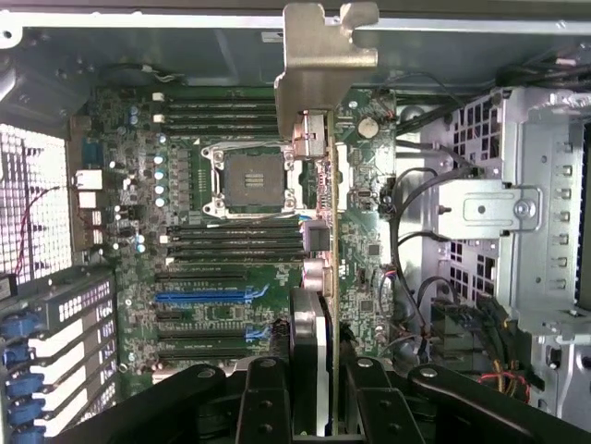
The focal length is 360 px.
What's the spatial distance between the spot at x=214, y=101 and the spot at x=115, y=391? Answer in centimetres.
30.7 cm.

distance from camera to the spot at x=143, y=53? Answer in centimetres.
26.3 cm.

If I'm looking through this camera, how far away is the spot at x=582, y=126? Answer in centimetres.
29.1 cm.

